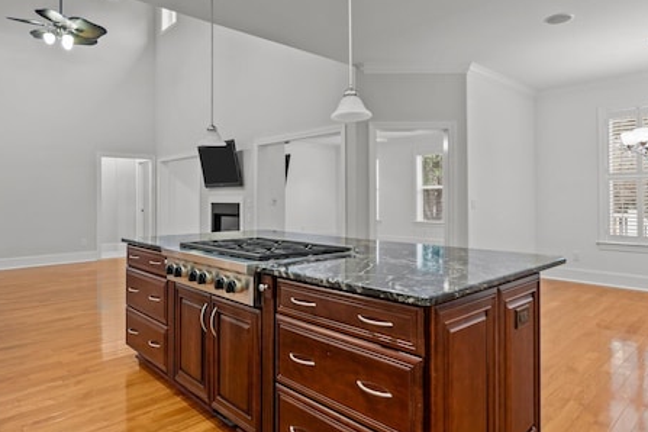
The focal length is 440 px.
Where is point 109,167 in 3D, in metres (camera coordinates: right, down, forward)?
(-4.40, -1.01, 9.24)

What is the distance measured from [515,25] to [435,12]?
31.9 inches

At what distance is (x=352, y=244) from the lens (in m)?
2.86

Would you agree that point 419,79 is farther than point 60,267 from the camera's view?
No

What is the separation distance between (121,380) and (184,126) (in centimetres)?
600

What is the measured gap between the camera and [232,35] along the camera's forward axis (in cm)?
708

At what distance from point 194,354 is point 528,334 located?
1.70m

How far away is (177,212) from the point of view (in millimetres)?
8906

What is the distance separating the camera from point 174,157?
27.7 ft

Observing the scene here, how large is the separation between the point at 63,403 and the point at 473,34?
4.24 m

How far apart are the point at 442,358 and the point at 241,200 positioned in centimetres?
589

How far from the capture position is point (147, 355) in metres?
3.03

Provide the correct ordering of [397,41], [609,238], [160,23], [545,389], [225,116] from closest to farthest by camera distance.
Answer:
[545,389], [397,41], [609,238], [225,116], [160,23]

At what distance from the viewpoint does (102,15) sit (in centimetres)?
819

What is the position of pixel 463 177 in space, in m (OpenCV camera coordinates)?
(1.57, -0.44, 4.91)

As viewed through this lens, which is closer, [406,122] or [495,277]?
[495,277]

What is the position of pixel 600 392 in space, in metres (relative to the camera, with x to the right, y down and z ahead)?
(1.69, 1.07, 2.68)

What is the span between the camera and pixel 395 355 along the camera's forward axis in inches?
57.7

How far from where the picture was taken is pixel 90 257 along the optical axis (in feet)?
26.6

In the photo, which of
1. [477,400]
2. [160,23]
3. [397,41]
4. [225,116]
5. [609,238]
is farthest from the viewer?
[160,23]

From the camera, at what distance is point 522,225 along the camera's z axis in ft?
19.5

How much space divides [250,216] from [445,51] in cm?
380

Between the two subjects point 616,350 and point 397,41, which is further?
point 397,41
